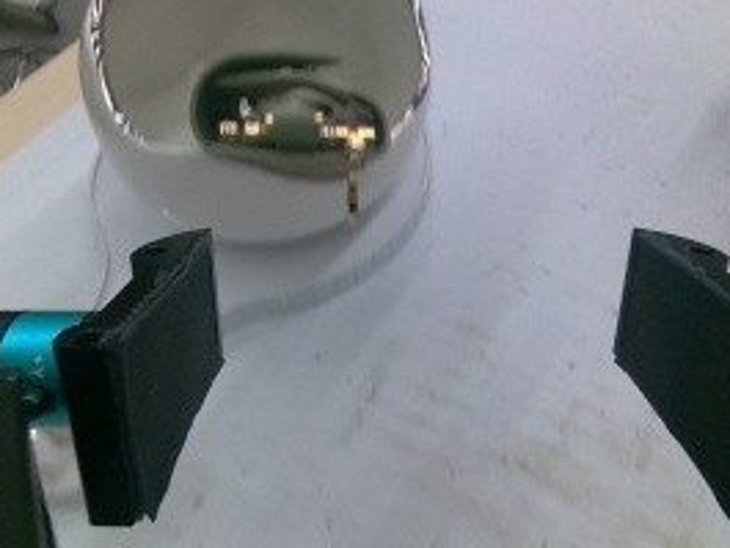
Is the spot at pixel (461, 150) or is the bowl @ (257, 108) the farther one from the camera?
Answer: the spot at pixel (461, 150)
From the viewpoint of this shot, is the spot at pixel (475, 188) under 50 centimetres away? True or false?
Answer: true
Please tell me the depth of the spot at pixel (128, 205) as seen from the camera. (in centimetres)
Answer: 28 centimetres
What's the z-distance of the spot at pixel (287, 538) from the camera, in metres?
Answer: 0.21 metres
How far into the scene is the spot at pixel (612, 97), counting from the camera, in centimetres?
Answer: 32 centimetres
